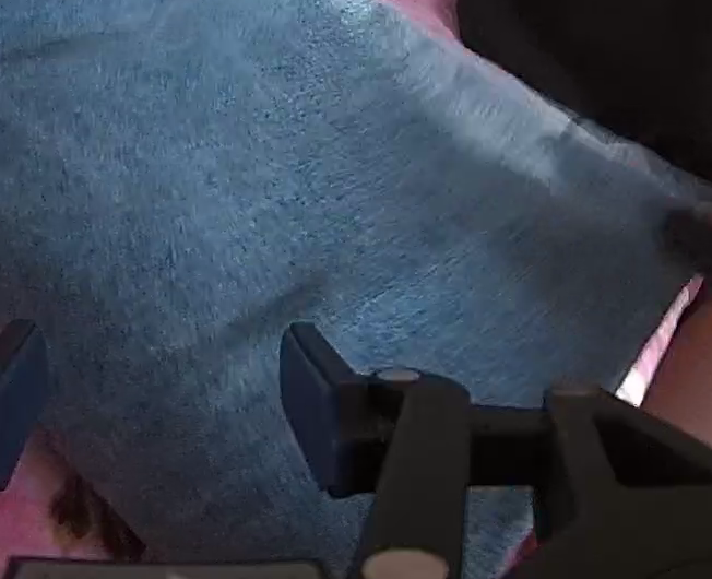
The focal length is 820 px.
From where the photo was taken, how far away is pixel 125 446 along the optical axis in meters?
0.19

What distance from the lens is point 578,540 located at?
72mm

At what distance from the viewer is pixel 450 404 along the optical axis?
0.335 feet

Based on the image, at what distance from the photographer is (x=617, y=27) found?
0.64 metres

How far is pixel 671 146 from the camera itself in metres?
0.62

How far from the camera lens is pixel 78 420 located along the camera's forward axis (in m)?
0.20

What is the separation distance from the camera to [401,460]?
88mm

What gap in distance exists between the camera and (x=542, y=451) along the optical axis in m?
0.10
